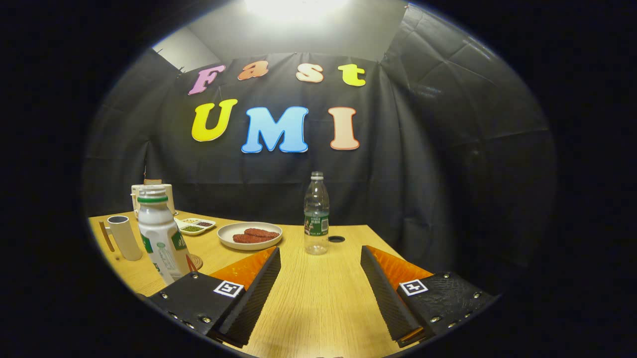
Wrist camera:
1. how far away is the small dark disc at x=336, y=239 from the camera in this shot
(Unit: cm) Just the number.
47.7
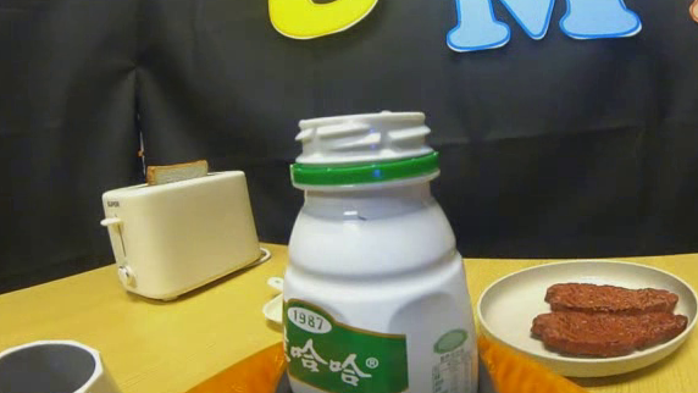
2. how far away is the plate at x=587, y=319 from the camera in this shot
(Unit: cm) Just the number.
27.4
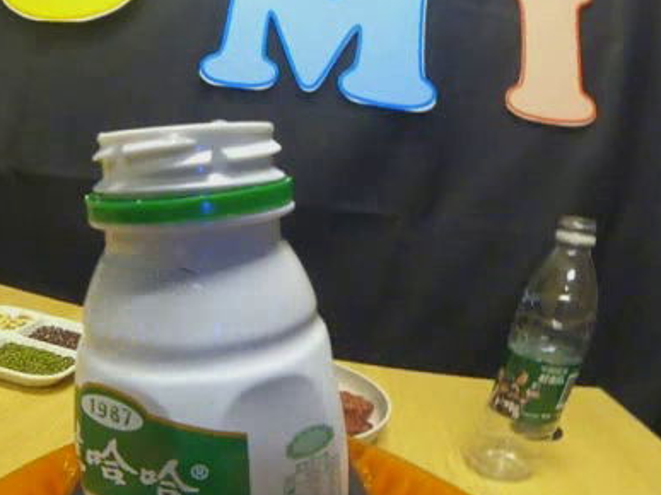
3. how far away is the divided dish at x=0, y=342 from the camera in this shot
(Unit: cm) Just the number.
42.0
